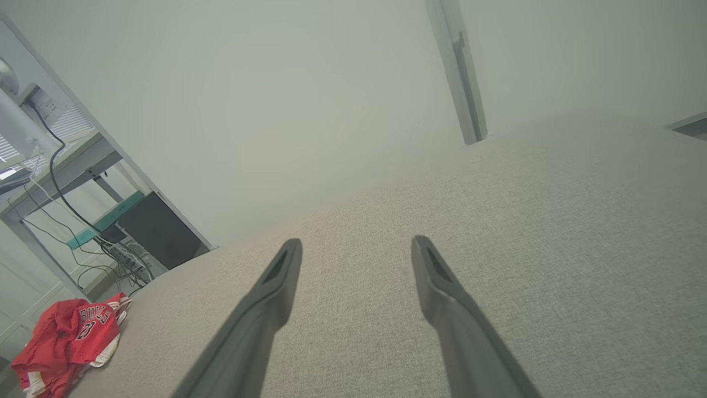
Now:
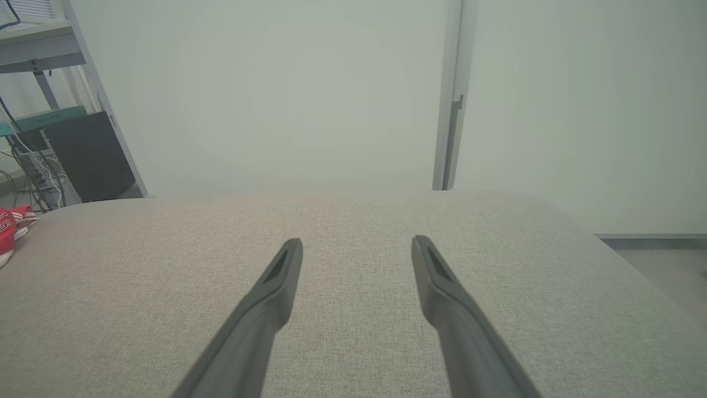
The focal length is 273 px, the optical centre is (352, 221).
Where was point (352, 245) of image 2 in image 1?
[389, 239]
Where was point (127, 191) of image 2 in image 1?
[199, 249]
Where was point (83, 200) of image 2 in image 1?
[168, 268]
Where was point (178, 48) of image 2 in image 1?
[184, 113]
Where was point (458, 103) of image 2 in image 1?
[459, 41]
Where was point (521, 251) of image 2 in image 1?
[580, 183]
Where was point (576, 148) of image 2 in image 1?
[618, 33]
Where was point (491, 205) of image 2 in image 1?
[531, 141]
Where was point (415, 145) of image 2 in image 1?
[430, 106]
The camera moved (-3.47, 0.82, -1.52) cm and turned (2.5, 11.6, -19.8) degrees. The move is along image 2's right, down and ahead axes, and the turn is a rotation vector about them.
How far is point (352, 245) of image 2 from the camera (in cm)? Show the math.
Same point in image 1: (389, 239)
Lens distortion: small
With the camera's turn undone = (389, 239) rotated by (-2.5, -11.6, 19.8) degrees = (324, 253)
Shift in x = 324 - 352 = -28 px
Pixels from centre = 324 - 352 = -28 px
Depth = (focal length * move right - pixels from centre * move ahead) / shift = (273 * (-3.47) - (-28) * (-1.52)) / (-28) = (-947.31 - 42.56) / (-28) = -989.87 / (-28) = 35.4 cm
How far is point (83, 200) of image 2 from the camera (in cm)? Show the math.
Same point in image 1: (168, 268)
Lens distortion: too large to triangulate
Estimated depth: about 137.1 cm
